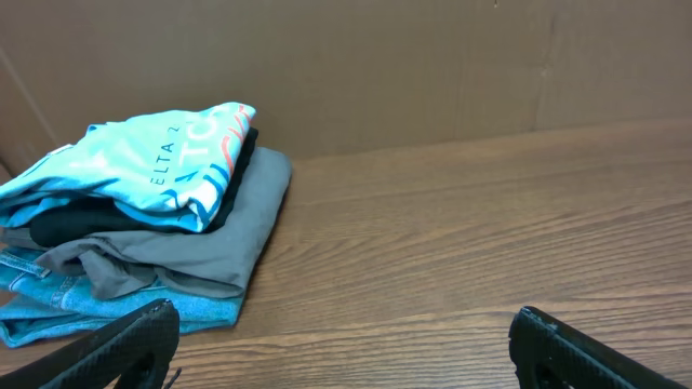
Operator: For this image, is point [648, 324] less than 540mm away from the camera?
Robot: Yes.
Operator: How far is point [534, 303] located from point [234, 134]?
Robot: 354mm.
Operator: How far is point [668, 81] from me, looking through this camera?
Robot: 603mm.
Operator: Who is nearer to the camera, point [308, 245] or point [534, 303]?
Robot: Point [534, 303].
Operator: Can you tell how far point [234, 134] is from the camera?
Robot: 409mm.
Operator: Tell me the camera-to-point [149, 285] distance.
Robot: 324mm.
